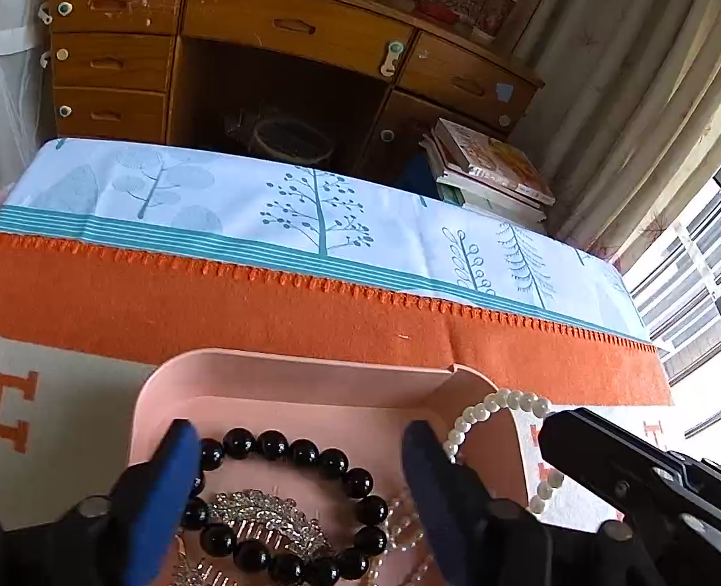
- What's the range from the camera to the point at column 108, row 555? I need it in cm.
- In camera coordinates, the point at column 108, row 555 has a depth of 5.4 centimeters.
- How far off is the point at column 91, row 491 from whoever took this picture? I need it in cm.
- Along the camera's viewing axis, the point at column 91, row 491 is 13.5 centimeters out.
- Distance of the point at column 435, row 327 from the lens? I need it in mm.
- From the viewpoint of this photo, the point at column 435, row 327 is 273 millimeters away.
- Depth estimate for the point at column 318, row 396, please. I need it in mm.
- Measured from the camera, the point at column 318, row 396 is 197 millimeters away.
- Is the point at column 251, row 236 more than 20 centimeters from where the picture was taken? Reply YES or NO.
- YES
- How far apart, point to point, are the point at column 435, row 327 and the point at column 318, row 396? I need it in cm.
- The Euclidean distance from the point at column 435, row 327 to the point at column 318, row 396 measures 10.8 centimeters.
